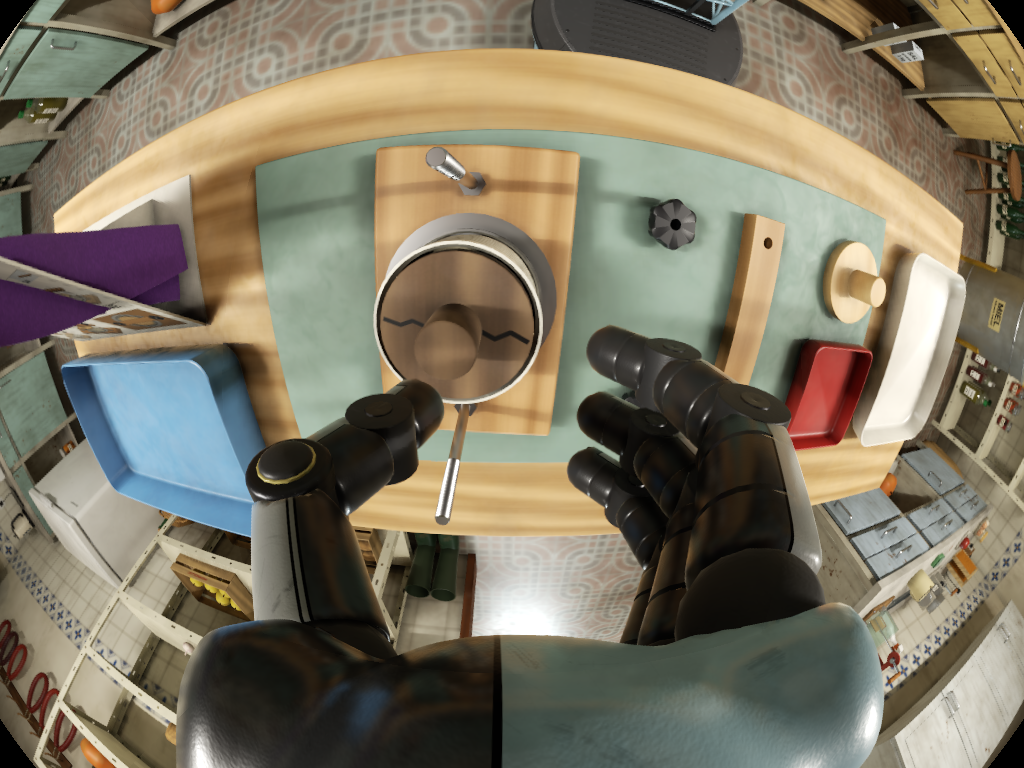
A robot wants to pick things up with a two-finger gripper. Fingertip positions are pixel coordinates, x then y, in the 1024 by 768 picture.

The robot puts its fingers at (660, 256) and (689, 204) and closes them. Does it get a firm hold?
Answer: Yes

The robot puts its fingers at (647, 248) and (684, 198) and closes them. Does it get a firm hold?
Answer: Yes

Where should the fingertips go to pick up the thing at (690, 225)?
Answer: [[663, 259], [668, 188]]

